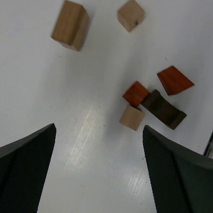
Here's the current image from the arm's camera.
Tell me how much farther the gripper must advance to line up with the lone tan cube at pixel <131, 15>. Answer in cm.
The lone tan cube at pixel <131, 15>: 18.8 centimeters.
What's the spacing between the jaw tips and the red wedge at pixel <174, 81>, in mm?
161 millimeters from the fingertips.
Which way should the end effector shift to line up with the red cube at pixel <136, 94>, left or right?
Hmm, right.
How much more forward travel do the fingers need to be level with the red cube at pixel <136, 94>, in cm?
10.7 centimeters or so.
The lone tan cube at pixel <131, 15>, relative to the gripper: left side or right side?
For the lone tan cube at pixel <131, 15>, it's right.
